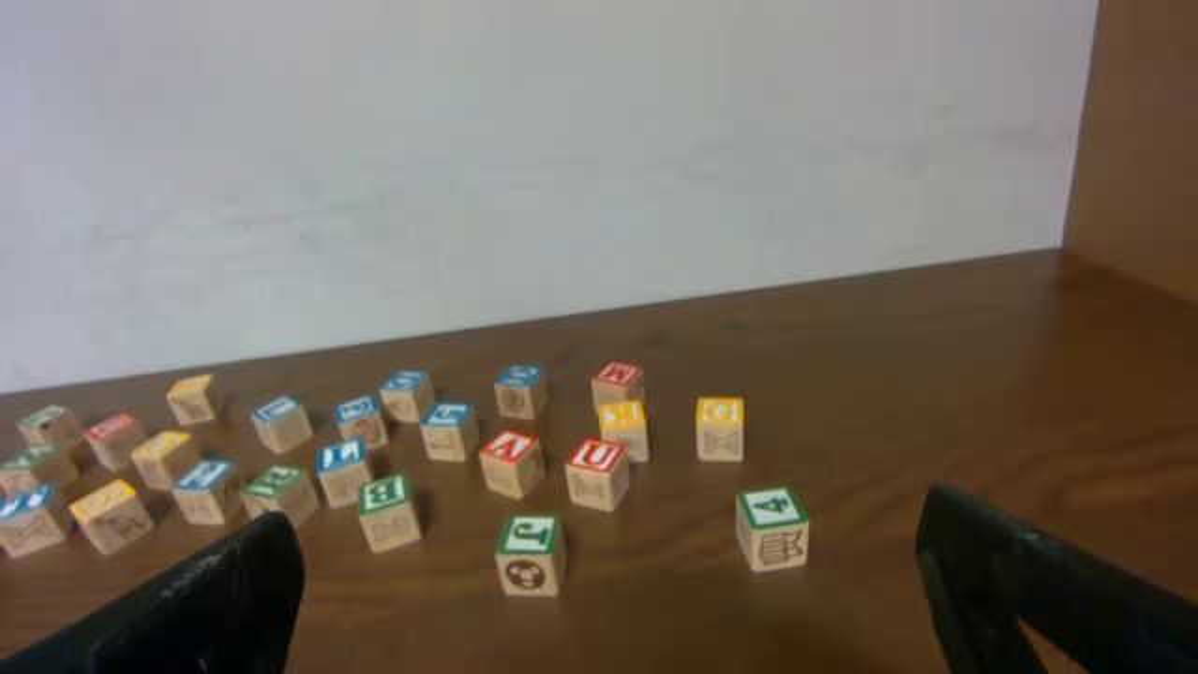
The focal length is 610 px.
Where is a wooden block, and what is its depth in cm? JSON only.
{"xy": [109, 513], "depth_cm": 38.2}
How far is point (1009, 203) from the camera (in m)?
0.631
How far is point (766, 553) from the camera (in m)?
0.315
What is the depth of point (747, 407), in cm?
45.8
